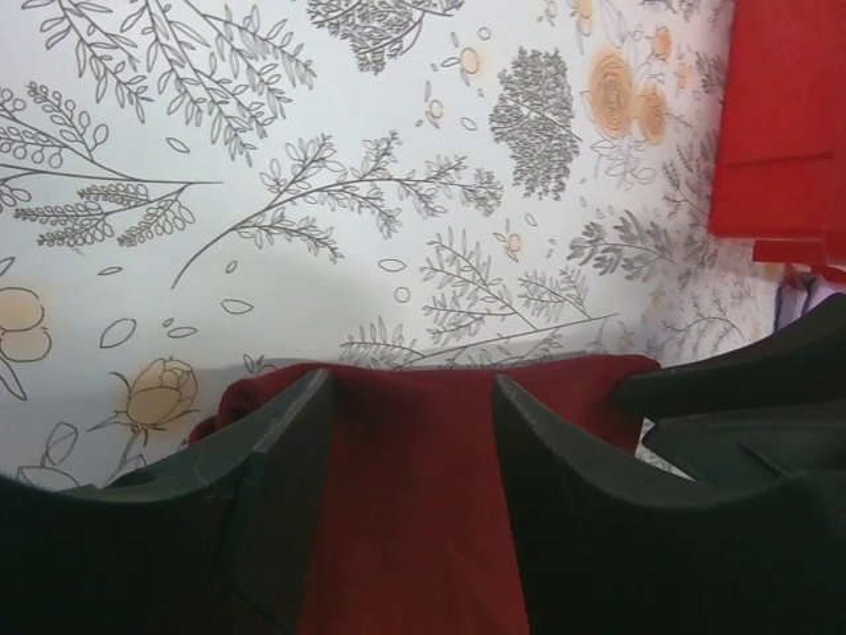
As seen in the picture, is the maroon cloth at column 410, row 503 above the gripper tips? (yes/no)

No

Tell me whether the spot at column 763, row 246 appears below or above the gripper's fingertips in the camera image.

Above

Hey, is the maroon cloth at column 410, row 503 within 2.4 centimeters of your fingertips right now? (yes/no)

No

